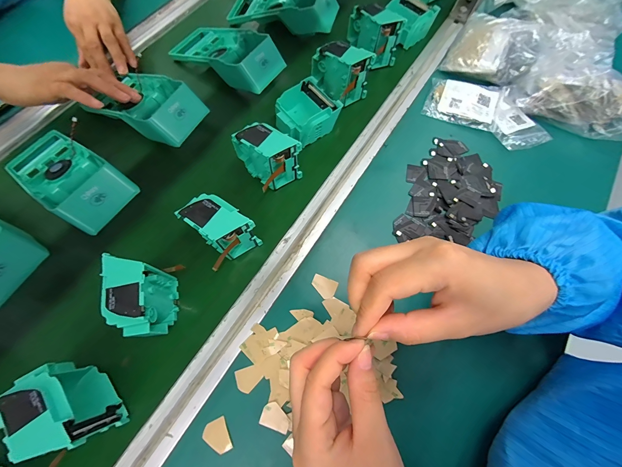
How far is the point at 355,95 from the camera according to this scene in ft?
1.39

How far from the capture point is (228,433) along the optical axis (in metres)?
0.27

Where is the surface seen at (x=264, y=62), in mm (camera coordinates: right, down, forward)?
(-68, -254, 403)

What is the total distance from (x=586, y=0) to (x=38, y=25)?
1009 mm

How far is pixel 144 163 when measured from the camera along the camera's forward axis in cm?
39.7

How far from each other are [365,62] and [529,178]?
1.318 ft

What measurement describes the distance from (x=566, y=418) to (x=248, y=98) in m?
0.53

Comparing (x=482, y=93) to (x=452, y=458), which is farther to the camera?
(x=482, y=93)

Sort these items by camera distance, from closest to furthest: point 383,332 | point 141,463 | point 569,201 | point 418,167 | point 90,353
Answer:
point 383,332 < point 141,463 < point 90,353 < point 418,167 < point 569,201

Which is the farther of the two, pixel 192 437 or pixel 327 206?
pixel 327 206

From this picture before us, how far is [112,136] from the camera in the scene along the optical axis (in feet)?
1.30

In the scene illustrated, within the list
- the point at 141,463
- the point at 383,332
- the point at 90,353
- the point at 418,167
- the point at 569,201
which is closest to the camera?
the point at 383,332

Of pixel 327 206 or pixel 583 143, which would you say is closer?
pixel 327 206

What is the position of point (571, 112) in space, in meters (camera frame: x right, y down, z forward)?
(0.386, -0.180, 0.403)

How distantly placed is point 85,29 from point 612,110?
78.6cm

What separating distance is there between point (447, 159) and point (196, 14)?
0.53 meters

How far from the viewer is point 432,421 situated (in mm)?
280

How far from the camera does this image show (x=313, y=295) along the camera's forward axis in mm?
317

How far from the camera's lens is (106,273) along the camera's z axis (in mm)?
254

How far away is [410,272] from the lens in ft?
0.52

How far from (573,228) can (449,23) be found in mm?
490

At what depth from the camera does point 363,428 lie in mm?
161

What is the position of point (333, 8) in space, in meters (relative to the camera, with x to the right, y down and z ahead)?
(0.038, -0.382, 0.461)
